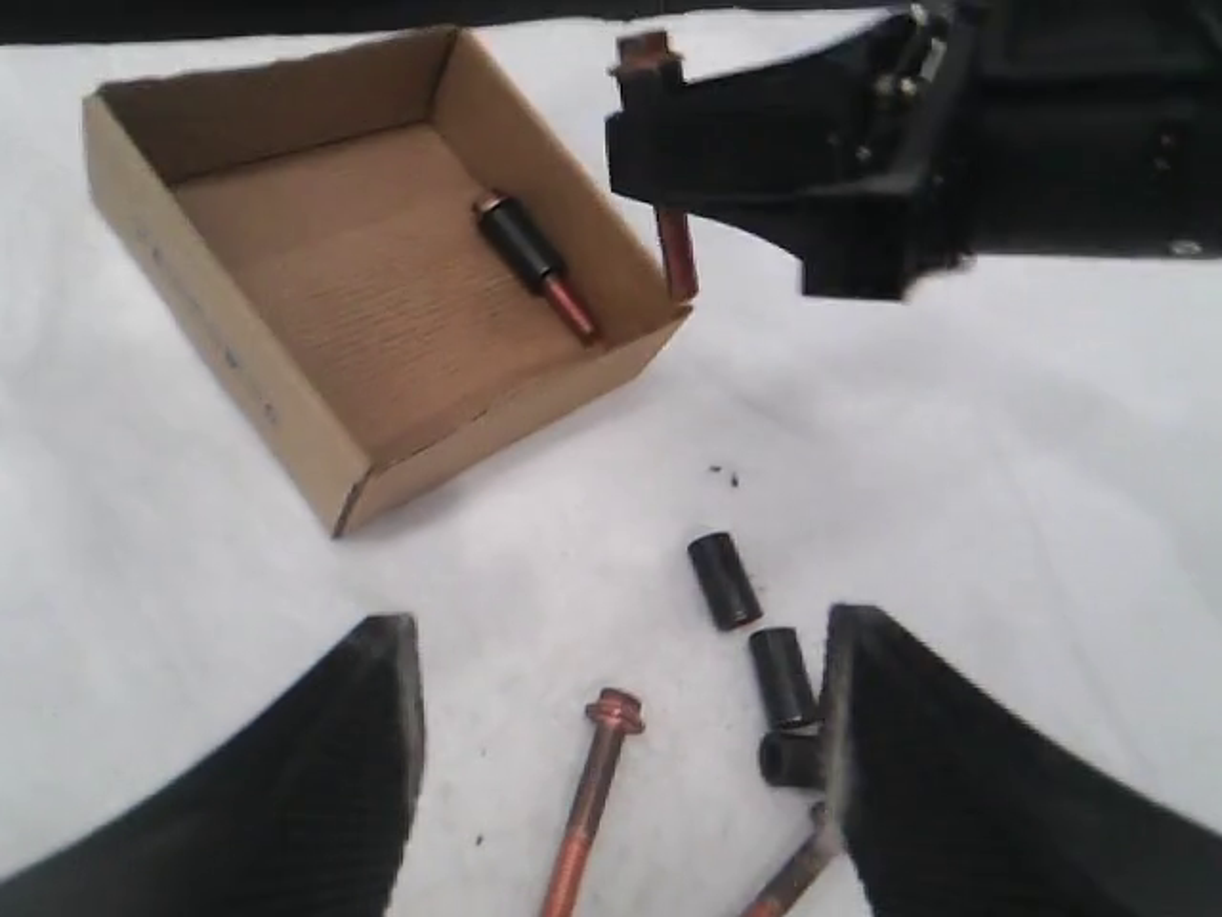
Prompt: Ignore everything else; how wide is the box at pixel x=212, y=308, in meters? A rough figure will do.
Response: approximately 0.16 meters

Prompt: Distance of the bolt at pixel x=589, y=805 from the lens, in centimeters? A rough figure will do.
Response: approximately 29 centimeters

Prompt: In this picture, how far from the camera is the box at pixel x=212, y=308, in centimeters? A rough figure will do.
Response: approximately 29 centimeters

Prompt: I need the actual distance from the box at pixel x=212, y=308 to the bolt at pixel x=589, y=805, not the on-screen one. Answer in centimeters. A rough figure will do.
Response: approximately 19 centimeters

